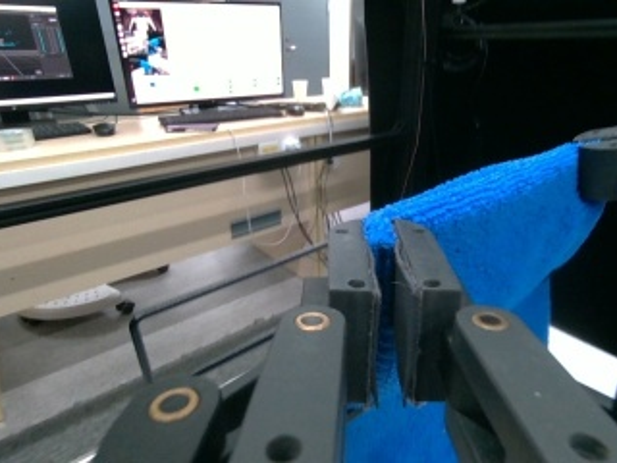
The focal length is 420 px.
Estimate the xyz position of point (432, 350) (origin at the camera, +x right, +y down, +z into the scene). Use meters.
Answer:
(0.024, 0.022, 0.078)

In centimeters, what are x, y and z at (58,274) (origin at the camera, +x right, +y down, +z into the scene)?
(-72.0, 12.5, 125.0)

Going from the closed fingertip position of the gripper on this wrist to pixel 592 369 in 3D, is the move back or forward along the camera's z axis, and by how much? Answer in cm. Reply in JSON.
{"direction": "forward", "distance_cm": 38.5}

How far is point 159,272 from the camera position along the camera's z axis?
202.1cm

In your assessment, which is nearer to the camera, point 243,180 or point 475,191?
point 475,191

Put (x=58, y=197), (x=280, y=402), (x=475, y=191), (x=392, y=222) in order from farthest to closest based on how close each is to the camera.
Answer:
1. (x=58, y=197)
2. (x=475, y=191)
3. (x=392, y=222)
4. (x=280, y=402)

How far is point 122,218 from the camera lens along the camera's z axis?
4.286 ft

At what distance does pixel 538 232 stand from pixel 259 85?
5.680ft

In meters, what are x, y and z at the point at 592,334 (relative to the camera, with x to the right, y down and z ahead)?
(0.890, 0.323, 1.249)

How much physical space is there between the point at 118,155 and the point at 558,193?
1.224 m

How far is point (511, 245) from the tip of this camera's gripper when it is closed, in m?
0.068

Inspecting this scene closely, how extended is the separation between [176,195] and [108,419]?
698 mm

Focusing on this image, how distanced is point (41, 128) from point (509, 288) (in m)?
1.523

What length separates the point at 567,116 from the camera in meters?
1.168

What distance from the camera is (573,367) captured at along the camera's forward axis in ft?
1.649

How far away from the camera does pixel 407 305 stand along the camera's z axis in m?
0.081

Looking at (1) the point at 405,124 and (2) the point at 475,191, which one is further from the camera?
(1) the point at 405,124

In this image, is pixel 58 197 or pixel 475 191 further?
pixel 58 197

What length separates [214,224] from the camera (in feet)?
4.877

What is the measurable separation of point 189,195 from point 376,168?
2.183 ft

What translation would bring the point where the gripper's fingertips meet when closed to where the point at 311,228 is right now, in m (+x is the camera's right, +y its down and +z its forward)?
(-0.003, -0.020, 1.618)

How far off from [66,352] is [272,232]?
0.847 m

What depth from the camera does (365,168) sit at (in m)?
1.789

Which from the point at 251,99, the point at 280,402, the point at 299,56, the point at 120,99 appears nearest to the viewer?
the point at 280,402

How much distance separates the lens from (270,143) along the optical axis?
1468mm

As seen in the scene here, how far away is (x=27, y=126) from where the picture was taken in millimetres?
1426

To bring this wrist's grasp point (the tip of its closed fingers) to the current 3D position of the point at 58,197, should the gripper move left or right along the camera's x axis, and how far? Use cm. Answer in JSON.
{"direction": "left", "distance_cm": 51.9}
